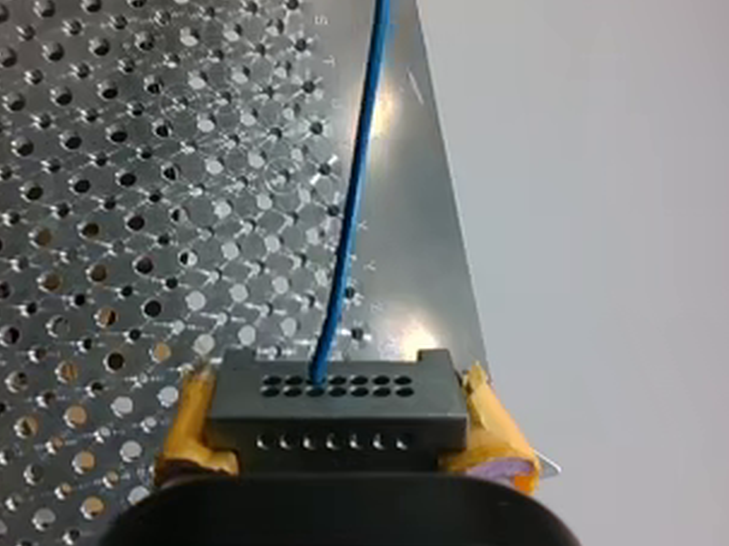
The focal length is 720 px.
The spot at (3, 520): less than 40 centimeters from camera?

yes

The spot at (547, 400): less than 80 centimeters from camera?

yes

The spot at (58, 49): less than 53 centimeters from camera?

yes

